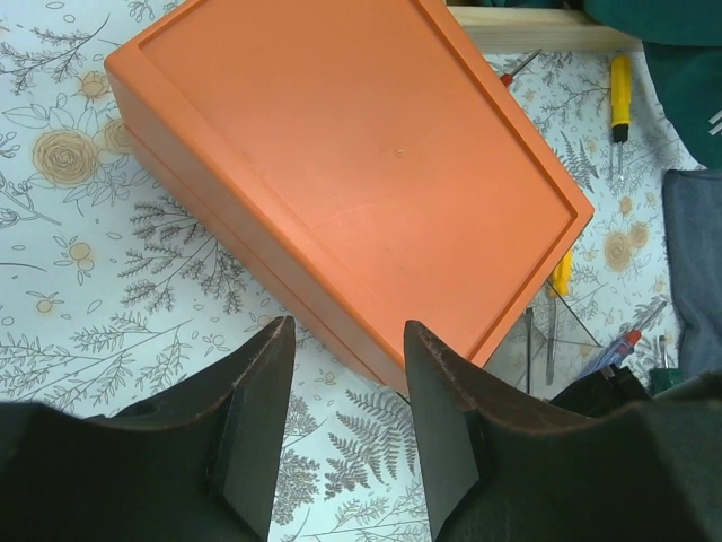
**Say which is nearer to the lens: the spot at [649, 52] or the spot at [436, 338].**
The spot at [436, 338] is the nearer one.

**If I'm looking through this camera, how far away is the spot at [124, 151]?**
Roughly 12 in.

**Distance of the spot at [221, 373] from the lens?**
Approximately 4 in.

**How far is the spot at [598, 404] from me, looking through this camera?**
Maybe 12 in.

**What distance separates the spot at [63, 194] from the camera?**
Roughly 12 in.

